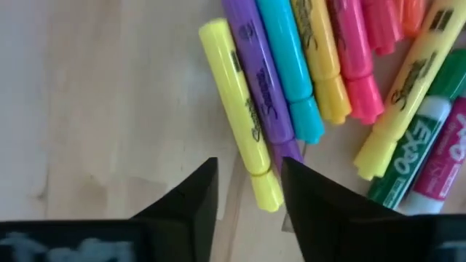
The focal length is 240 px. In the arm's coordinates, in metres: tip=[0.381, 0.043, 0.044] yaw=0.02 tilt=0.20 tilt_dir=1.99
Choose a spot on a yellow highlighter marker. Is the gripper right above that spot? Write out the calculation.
Yellow highlighter marker: pixel (240, 113)
Where the gripper would land: (253, 150)
Error right in the image ≈ -0.008 m
Error up in the image ≈ 0.022 m
Image right, in the arm's axes = (cos(yaw), sin(yaw)) = (cos(0.02), sin(0.02)) = (1.000, 0.020)
Image up, in the arm's axes = (-sin(yaw), cos(yaw)) = (-0.020, 1.000)
Move = error right * image right + error up * image up = -0.008 * (1.000, 0.020) + 0.022 * (-0.020, 1.000) = (-0.008, 0.022) m
New position = tip + move = (0.381, 0.043) + (-0.008, 0.022) = (0.373, 0.065) m
Distance to move = sqrt((-0.008)^2 + 0.022^2) = 0.023 m
Lined up (within 0.02 m)? 0.023 >= 0.02, so no
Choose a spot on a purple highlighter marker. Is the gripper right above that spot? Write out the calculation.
Purple highlighter marker: pixel (263, 80)
Where the gripper would land: (253, 150)
Error right in the image ≈ 0.005 m
Error up in the image ≈ 0.041 m
Image right, in the arm's axes = (cos(yaw), sin(yaw)) = (cos(0.02), sin(0.02)) = (1.000, 0.020)
Image up, in the arm's axes = (-sin(yaw), cos(yaw)) = (-0.020, 1.000)
Move = error right * image right + error up * image up = 0.005 * (1.000, 0.020) + 0.041 * (-0.020, 1.000) = (0.004, 0.041) m
New position = tip + move = (0.381, 0.043) + (0.004, 0.041) = (0.385, 0.084) m
Distance to move = sqrt(0.004^2 + 0.041^2) = 0.041 m
Lined up (within 0.02 m)? 0.041 >= 0.02, so no
